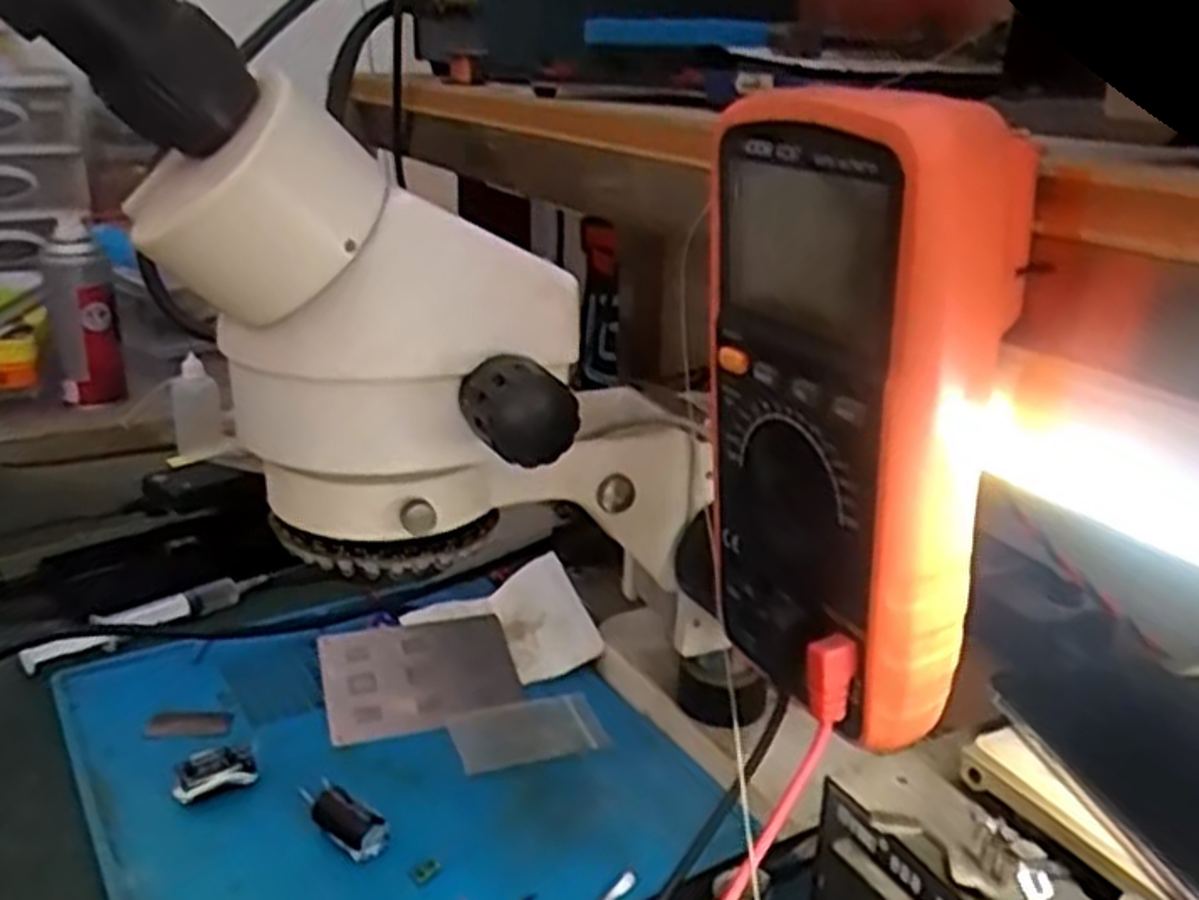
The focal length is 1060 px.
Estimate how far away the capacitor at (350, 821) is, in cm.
45.5
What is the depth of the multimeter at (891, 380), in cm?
30.2
